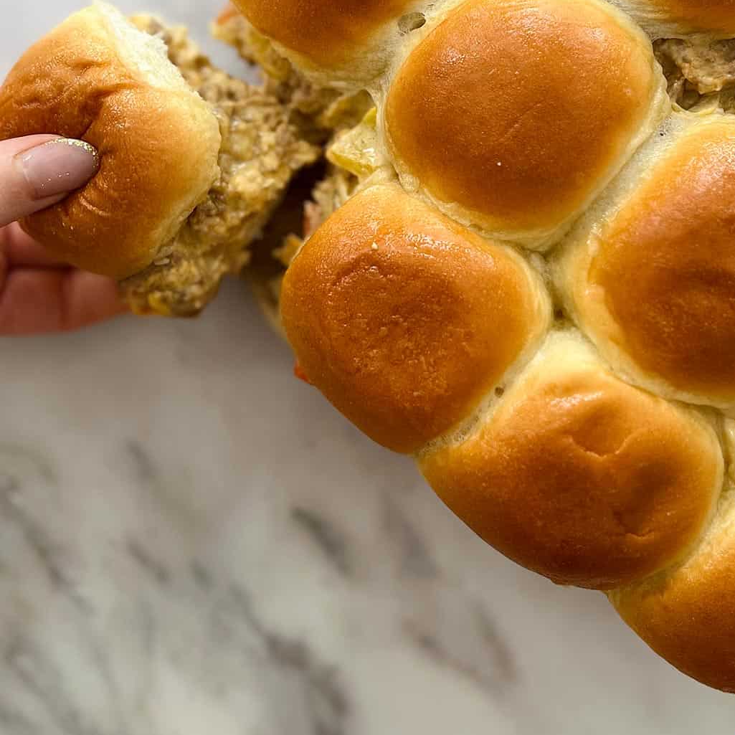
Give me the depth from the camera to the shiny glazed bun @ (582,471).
28.3 centimetres

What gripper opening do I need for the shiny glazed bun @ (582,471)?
6.0 centimetres

